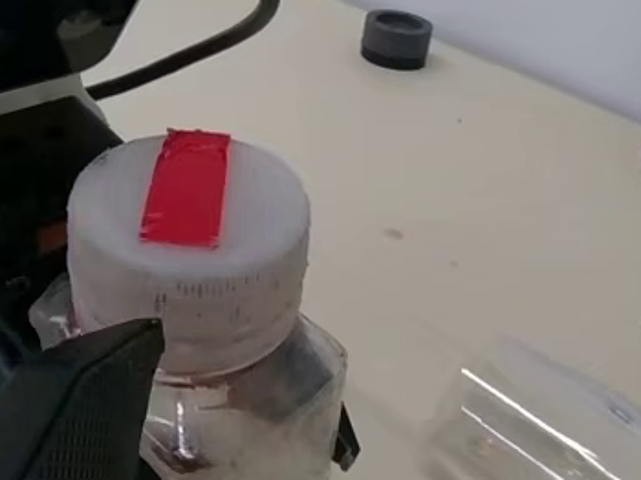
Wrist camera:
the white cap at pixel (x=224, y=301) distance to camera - 12 cm.
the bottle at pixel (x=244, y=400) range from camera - 13 cm.
